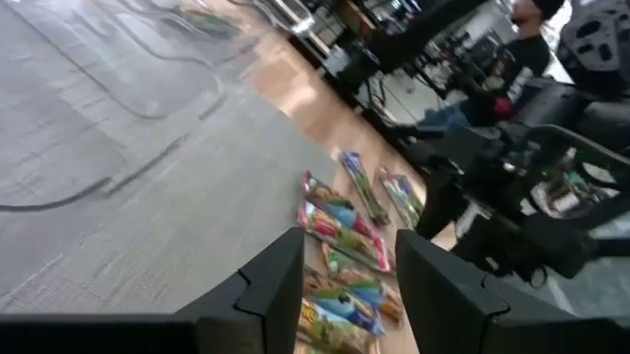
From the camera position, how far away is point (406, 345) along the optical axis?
0.374 m

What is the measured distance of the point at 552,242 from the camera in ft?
0.824

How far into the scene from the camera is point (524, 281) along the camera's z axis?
0.818 metres

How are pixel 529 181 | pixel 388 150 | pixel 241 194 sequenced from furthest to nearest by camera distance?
pixel 388 150, pixel 241 194, pixel 529 181

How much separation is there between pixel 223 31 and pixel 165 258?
1.279 ft

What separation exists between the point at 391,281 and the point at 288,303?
0.377 meters

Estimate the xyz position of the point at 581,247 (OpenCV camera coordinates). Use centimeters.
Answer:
(19.6, 5.2, 24.7)

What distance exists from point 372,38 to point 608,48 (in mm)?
446

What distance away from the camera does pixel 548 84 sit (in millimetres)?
319

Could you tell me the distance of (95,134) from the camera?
27.2 centimetres

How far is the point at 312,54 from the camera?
2.350 feet

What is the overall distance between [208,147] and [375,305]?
0.778 feet

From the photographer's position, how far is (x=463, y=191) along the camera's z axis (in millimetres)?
336

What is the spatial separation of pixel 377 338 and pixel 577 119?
0.268 meters

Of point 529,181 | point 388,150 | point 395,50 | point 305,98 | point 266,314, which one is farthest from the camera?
point 388,150

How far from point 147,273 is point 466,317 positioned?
226 millimetres

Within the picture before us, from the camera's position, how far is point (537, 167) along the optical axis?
11.33 inches

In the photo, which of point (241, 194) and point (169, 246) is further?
point (241, 194)

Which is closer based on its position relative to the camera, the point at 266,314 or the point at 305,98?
the point at 266,314

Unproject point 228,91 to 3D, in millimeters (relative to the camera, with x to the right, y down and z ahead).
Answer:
(-108, -106, 439)

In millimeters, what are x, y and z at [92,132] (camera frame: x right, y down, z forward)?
(-171, -34, 272)

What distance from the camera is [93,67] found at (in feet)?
1.022

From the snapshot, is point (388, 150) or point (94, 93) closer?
point (94, 93)
